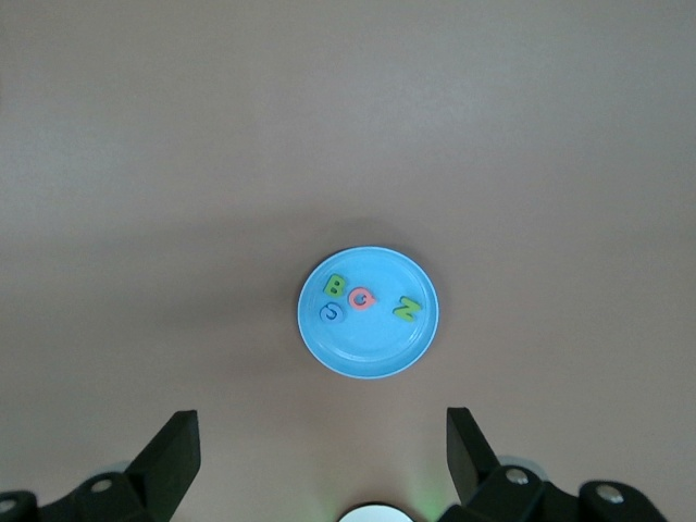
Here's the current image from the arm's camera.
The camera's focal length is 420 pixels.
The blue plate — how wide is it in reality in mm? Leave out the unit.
198

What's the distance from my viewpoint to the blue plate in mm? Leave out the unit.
623

